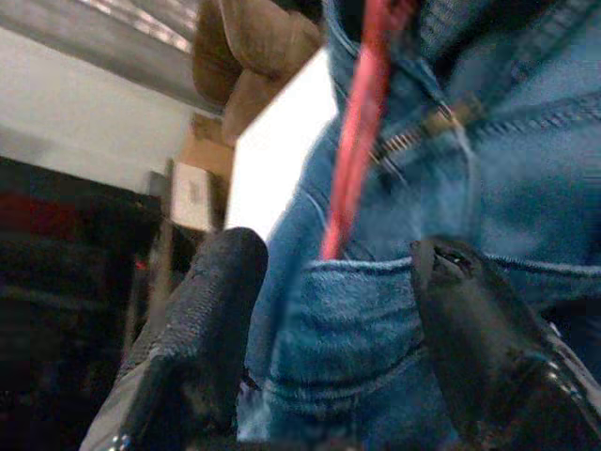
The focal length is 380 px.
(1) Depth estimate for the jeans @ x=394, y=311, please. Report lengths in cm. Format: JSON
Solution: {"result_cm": 10.9}
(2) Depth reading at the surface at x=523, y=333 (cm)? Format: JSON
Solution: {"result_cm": 6.3}
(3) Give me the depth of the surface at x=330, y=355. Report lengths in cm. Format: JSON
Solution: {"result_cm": 11.1}
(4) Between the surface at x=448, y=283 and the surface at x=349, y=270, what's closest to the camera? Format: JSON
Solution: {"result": "surface at x=448, y=283"}
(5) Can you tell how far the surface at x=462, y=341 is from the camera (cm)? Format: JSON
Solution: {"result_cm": 6.8}
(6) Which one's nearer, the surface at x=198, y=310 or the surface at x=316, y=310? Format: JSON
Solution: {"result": "surface at x=198, y=310"}
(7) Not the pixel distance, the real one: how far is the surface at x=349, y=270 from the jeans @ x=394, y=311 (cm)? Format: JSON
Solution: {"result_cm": 1.8}
